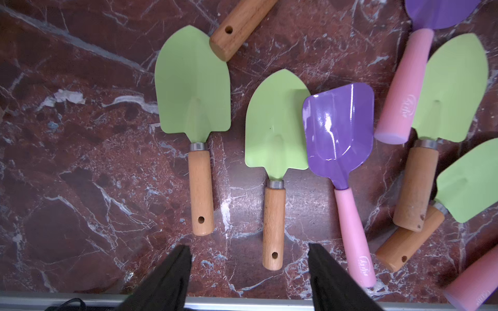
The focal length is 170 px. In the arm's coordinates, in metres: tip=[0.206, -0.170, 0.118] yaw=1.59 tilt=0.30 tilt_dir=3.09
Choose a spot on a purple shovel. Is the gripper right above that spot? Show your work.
Purple shovel: pixel (338, 111)
Where the gripper would land: (245, 183)
Offset right in the image: about 0.090 m
Offset up in the image: about 0.076 m
Image right, in the arm's axes = (cos(yaw), sin(yaw)) = (cos(1.59), sin(1.59)) = (-0.019, 1.000)
Image up, in the arm's axes = (-sin(yaw), cos(yaw)) = (-1.000, -0.019)
Move = offset right * image right + offset up * image up = 0.090 * (-0.019, 1.000) + 0.076 * (-1.000, -0.019) = (-0.078, 0.089) m
Goal = tip + move = (0.206, -0.170) + (-0.078, 0.089) = (0.128, -0.081) m
Distance to move = sqrt((-0.078)^2 + 0.089^2) = 0.118 m
Lined up (within 0.02 m)? 0.118 >= 0.02, so no
